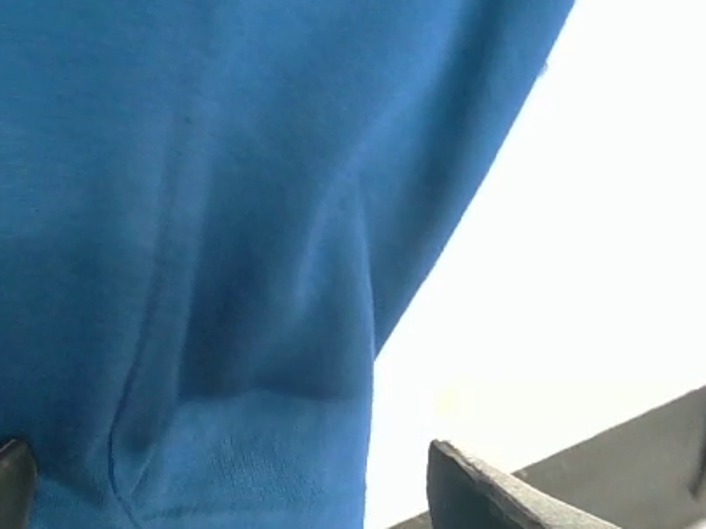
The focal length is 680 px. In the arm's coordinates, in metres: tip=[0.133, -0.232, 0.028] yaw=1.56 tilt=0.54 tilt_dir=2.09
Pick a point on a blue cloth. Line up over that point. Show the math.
Blue cloth: at (105, 189)
Spot straight below the gripper: (210, 430)
Error right in the image ≈ -0.015 m
Error up in the image ≈ 0.056 m
Image right, in the arm's axes = (cos(yaw), sin(yaw)) = (cos(1.56), sin(1.56)) = (0.011, 1.000)
Image up, in the arm's axes = (-sin(yaw), cos(yaw)) = (-1.000, 0.011)
Move = error right * image right + error up * image up = -0.015 * (0.011, 1.000) + 0.056 * (-1.000, 0.011) = (-0.056, -0.014) m
New position = tip + move = (0.133, -0.232) + (-0.056, -0.014) = (0.077, -0.246) m
Length of the move = sqrt((-0.056)^2 + (-0.014)^2) = 0.058 m
Already lined up (within 0.02 m)? 0.058 >= 0.02, so no
